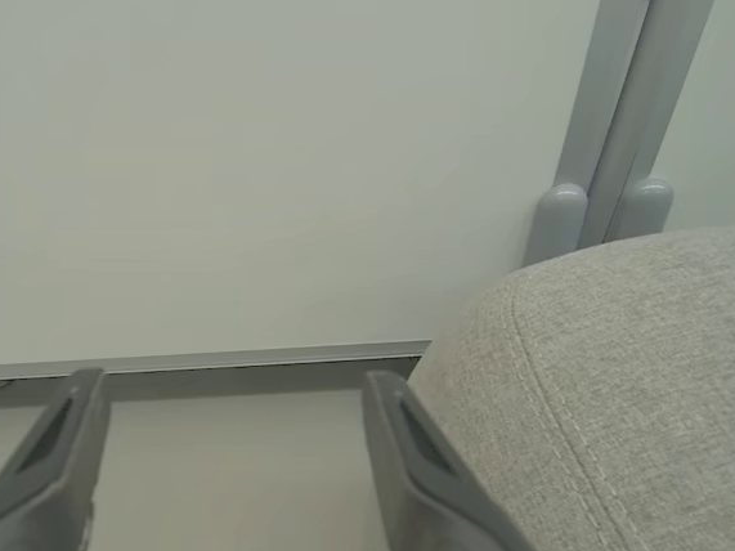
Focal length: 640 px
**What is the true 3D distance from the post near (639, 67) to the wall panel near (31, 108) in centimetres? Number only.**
44.6

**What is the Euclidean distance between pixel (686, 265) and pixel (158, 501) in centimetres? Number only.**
45.2

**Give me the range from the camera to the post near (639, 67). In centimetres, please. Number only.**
52.8

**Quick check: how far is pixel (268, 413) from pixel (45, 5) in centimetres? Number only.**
41.6

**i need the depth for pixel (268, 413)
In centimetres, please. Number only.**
63.6

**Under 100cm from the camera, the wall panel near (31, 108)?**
yes

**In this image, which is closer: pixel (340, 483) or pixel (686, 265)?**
pixel (686, 265)

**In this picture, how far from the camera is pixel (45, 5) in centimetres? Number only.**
40.5

